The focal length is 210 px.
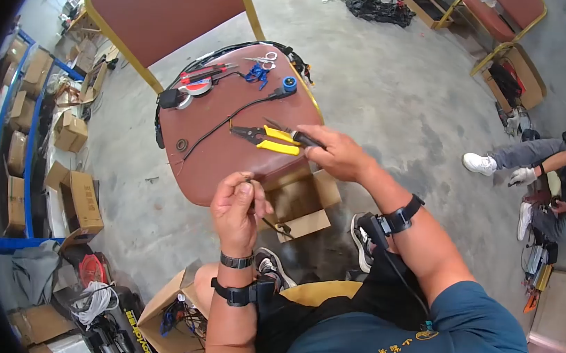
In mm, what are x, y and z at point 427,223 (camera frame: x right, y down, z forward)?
(231, 76, 282)

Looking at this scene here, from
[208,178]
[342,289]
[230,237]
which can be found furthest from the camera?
[342,289]

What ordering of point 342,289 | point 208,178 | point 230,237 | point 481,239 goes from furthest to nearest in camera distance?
point 481,239 > point 342,289 > point 208,178 > point 230,237

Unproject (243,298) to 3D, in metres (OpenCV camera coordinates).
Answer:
(-0.070, 0.207, 0.318)

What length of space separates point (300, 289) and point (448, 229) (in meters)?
0.768

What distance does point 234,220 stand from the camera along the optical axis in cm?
29.9

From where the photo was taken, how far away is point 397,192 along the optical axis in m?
0.306

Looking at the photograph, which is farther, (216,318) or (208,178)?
(208,178)

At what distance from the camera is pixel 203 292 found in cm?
37.7

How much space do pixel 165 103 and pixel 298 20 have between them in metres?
1.025

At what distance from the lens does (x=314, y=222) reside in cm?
74.0

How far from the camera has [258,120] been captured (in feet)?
1.543

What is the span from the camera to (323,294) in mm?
542

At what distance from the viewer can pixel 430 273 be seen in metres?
0.260

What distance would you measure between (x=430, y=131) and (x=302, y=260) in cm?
87.4

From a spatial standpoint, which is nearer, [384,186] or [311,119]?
[384,186]

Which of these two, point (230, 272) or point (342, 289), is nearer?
point (230, 272)

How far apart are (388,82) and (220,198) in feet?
3.307

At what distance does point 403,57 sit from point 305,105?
92.4cm

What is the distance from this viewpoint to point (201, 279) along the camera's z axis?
1.257ft

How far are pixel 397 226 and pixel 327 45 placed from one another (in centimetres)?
104.6

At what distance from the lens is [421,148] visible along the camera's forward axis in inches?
34.02

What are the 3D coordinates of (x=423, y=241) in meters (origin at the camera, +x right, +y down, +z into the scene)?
(0.222, 0.107, 0.277)
